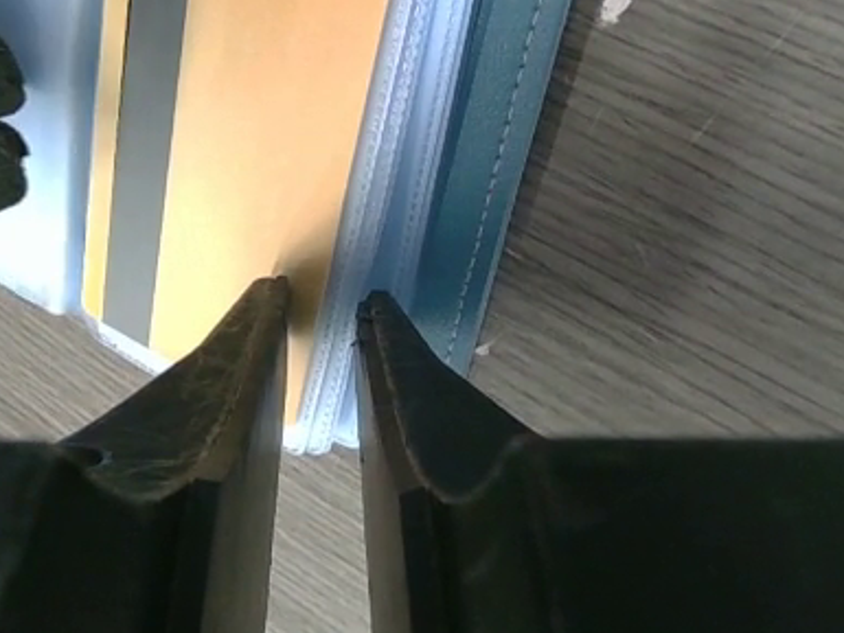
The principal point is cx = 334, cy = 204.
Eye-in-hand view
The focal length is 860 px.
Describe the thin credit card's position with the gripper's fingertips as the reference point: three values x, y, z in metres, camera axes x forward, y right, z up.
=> (-0.011, -0.012, 0.046)
